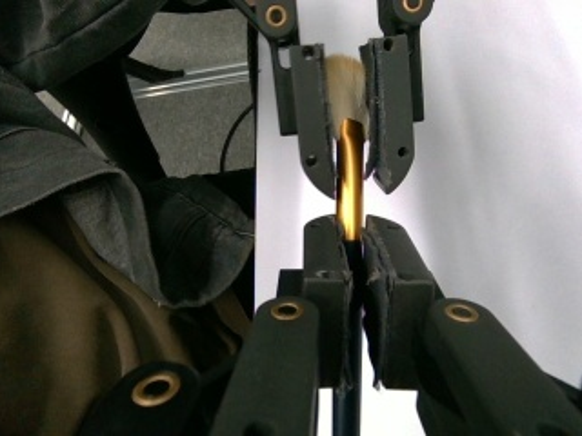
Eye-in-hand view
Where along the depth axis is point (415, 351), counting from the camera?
2.9 in
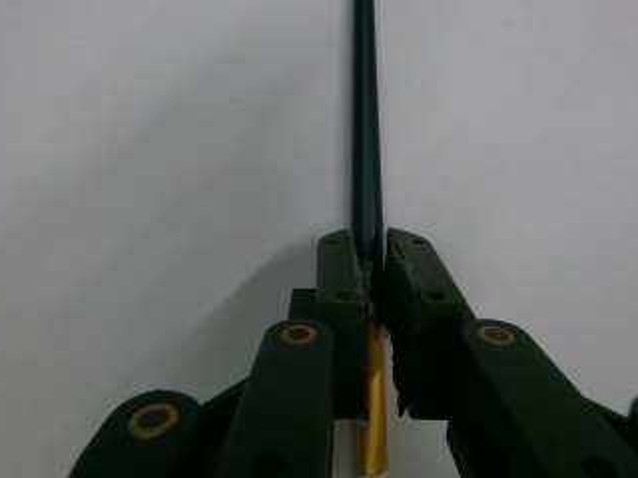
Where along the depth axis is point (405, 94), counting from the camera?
4.7 in
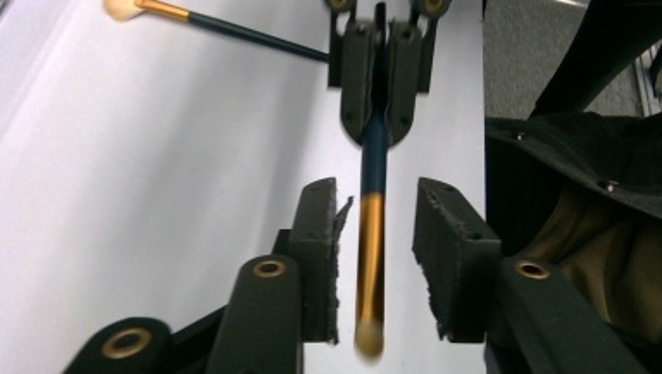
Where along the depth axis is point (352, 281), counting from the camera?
7.9 in
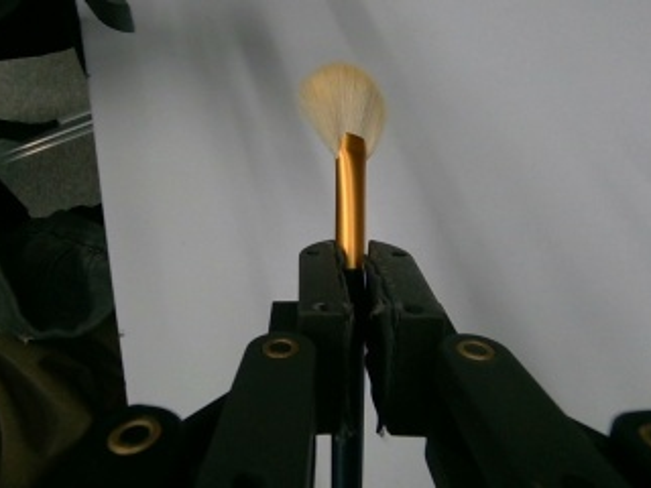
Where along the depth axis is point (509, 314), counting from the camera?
8.1 in
